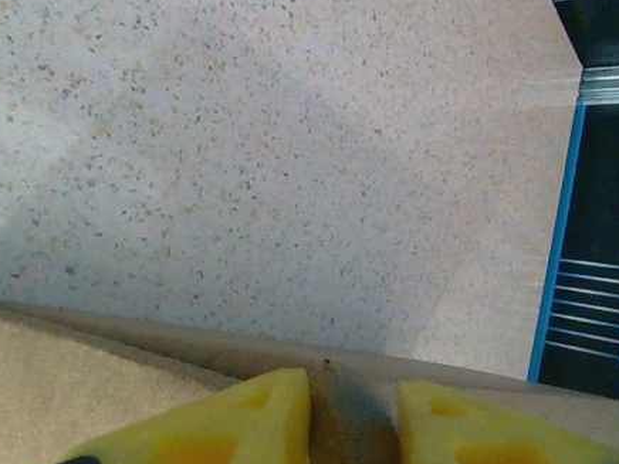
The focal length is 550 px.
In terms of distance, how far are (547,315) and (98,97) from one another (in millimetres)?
634

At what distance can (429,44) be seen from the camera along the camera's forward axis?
1.340 feet

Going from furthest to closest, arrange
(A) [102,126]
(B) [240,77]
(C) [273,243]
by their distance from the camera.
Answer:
(C) [273,243], (B) [240,77], (A) [102,126]

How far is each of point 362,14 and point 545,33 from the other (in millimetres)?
348

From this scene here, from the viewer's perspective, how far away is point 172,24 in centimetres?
24.4

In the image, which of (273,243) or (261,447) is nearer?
(261,447)

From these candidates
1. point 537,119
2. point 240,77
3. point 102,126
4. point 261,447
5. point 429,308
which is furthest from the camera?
point 537,119

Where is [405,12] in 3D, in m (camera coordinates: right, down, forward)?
(0.068, -0.156, 0.380)

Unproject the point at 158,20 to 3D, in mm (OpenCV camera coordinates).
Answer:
(-66, -92, 239)

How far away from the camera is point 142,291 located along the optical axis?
0.25 metres

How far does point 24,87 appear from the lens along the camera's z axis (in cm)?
20.2

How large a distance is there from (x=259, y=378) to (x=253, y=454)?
21 mm

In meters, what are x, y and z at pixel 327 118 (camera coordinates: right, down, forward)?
(0.011, -0.068, 0.328)

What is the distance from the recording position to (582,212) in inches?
28.30

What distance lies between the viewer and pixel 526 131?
0.57 metres

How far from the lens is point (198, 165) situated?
0.26 metres

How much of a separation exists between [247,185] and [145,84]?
0.242 feet

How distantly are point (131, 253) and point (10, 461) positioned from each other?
10.7 cm

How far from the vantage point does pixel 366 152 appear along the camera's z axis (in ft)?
1.19

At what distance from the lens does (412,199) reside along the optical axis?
40.9 cm

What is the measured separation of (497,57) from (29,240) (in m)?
0.44

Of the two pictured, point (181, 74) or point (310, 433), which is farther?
point (181, 74)

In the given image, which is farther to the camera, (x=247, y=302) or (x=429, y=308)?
(x=429, y=308)
